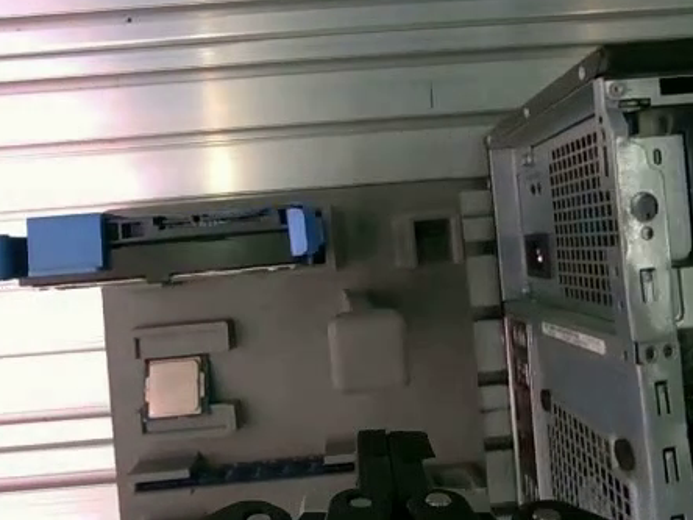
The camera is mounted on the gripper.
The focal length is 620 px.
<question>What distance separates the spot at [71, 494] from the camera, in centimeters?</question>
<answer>38.0 cm</answer>
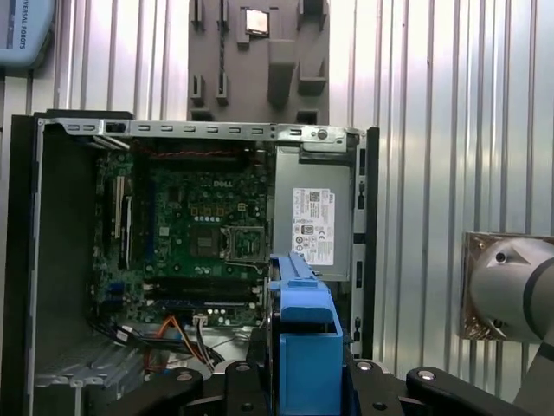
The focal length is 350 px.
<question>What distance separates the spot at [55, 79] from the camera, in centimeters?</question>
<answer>50.8 cm</answer>
